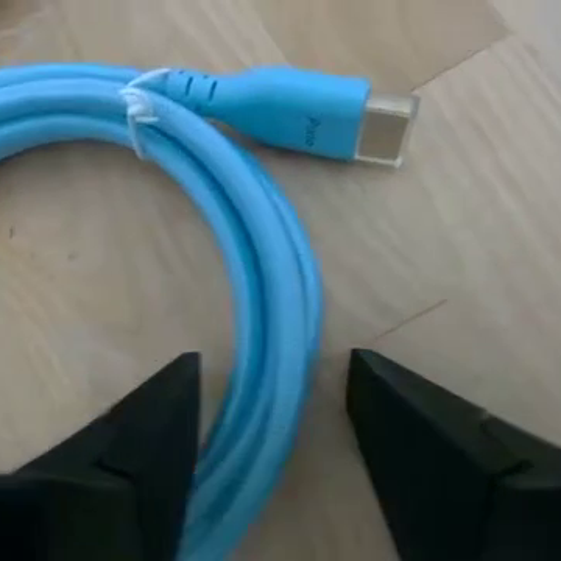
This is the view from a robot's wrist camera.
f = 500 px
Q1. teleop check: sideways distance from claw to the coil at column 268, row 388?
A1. 0.1 in to the left.

